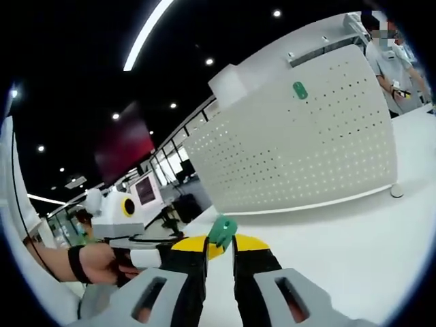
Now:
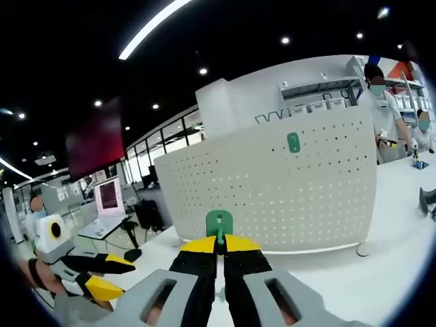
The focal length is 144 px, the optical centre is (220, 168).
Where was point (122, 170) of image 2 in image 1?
[155, 174]
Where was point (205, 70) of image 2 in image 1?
[211, 60]
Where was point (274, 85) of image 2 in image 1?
[281, 58]
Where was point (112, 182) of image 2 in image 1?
[147, 177]
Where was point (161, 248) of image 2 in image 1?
[202, 226]
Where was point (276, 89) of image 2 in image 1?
[284, 62]
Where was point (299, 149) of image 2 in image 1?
[307, 95]
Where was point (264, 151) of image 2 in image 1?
[277, 104]
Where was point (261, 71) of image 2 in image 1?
[265, 48]
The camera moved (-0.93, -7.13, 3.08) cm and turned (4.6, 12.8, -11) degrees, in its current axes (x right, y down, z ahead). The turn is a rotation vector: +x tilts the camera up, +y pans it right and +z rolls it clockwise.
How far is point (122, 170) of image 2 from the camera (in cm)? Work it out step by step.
In image 1: (155, 174)
Lens distortion: too large to triangulate
Depth by eye ≈ 493.0 cm
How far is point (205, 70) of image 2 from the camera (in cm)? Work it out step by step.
In image 1: (211, 60)
Lens distortion: too large to triangulate
Depth by eye ≈ 216.6 cm
